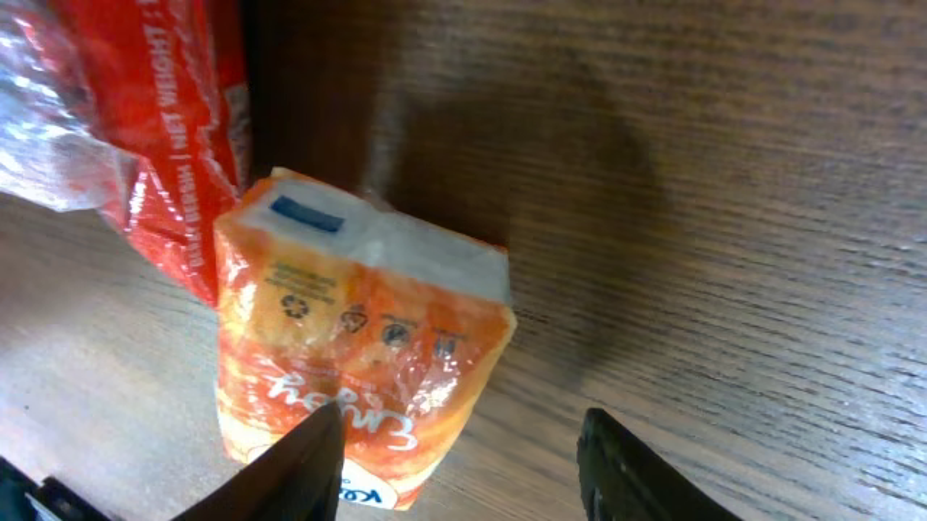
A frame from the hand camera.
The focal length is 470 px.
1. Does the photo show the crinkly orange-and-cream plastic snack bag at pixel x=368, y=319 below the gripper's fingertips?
No
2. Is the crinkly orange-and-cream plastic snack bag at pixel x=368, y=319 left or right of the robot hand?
Left
